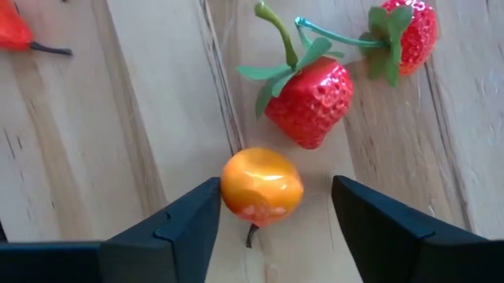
Down or up in the picture: which way must the red strawberry at pixel (310, 106) go to end up at the small round orange-yellow fruit at pixel (261, 185)? Return JSON. Answer: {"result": "down"}
Is the red strawberry at pixel (310, 106) over 0.04 m wide? Return JSON. Answer: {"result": false}
Quick check: is the small round orange-yellow fruit at pixel (261, 185) less than 0.04 m wide? Return JSON. Answer: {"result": true}
